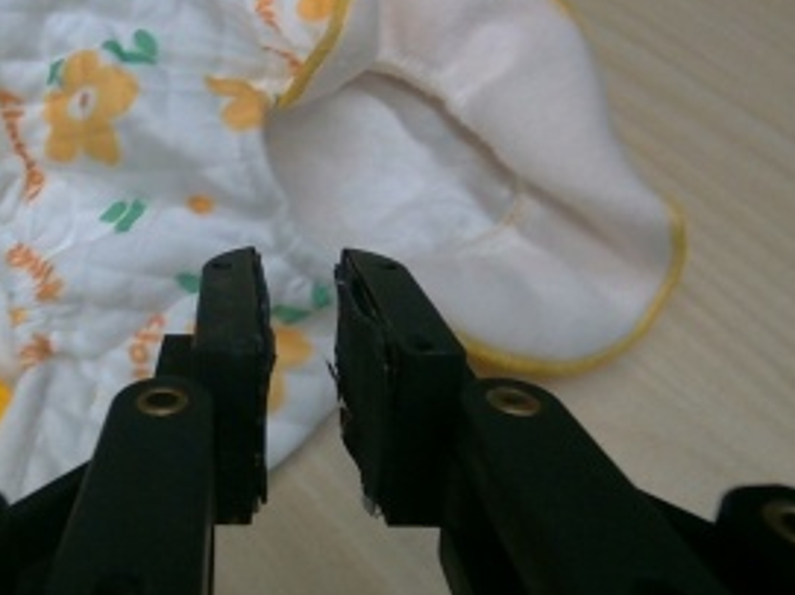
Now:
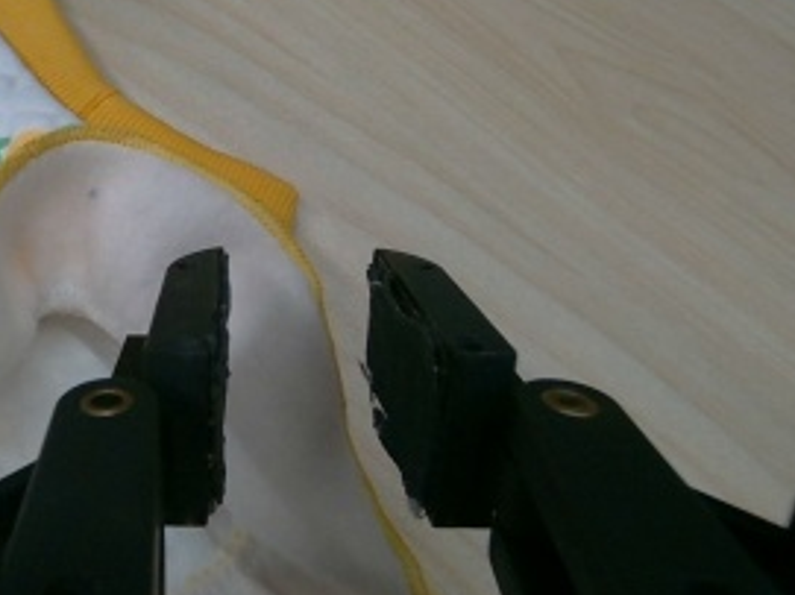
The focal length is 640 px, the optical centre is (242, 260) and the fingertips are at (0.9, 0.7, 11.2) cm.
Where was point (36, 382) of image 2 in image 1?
[339, 120]
